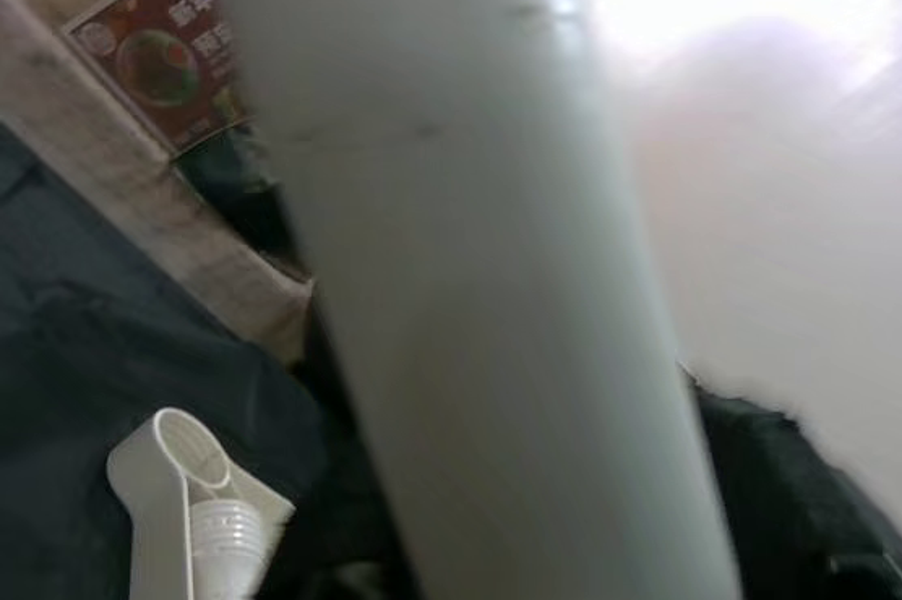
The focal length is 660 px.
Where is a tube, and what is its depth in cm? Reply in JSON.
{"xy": [485, 323], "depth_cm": 5.4}
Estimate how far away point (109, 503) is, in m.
0.341
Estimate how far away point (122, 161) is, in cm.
81.7
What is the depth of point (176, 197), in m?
0.858
